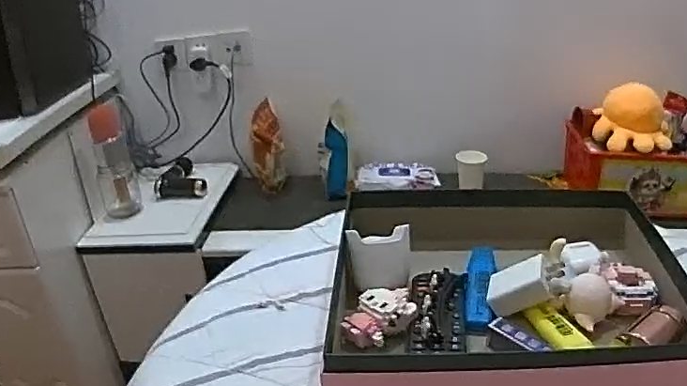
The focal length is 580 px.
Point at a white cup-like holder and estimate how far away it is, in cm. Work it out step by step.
Pixel: (379, 256)
Endpoints: (350, 261), (411, 254)
Span in the image = sqrt((411 - 350)^2 + (261 - 254)^2) = 61 px
Actual span ≈ 5.2 cm
Distance = focal length * actual span / span in the image = 580 * 5.2 / 61 = 49.4 cm
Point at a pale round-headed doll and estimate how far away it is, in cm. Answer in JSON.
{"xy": [586, 299], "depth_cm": 42.9}
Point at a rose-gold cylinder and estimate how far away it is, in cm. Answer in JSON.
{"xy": [656, 327], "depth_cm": 37.5}
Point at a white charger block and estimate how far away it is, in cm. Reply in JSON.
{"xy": [520, 285], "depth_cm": 43.9}
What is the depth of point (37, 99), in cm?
107.6
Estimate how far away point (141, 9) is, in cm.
127.2
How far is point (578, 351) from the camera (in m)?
0.346
